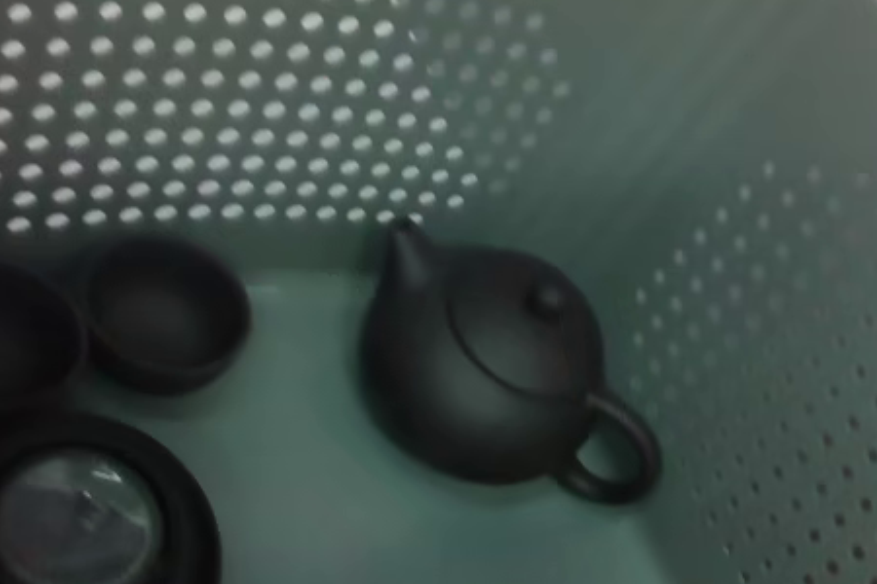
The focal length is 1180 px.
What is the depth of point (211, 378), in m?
0.34
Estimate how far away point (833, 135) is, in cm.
31.5
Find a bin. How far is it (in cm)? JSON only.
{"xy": [299, 100], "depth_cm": 32.0}
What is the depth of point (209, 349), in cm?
34.9
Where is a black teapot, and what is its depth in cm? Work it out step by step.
Pixel: (492, 363)
Opposite edges: (363, 329), (624, 403)
Size in the image = √((624 - 363)² + (403 - 329)²) = 271 px
True size ≈ 8.5 cm
Distance from the camera = focal length × true size / size in the image = 1180 × 8.5 / 271 = 37.0 cm
